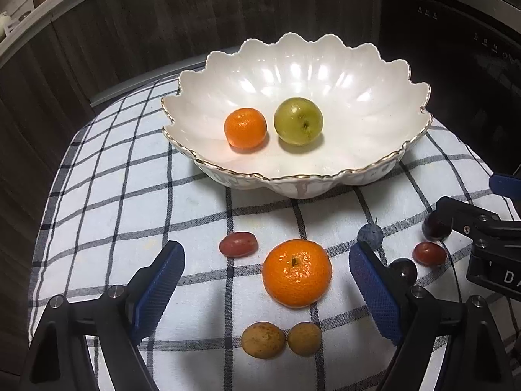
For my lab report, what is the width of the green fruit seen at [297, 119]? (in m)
0.046 metres
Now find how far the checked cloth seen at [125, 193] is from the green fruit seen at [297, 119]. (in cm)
20.3 centimetres
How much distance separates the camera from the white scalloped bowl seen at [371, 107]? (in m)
0.262 metres
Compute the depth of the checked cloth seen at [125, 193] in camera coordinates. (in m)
0.232 metres
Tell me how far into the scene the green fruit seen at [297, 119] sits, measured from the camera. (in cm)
21.0 centimetres
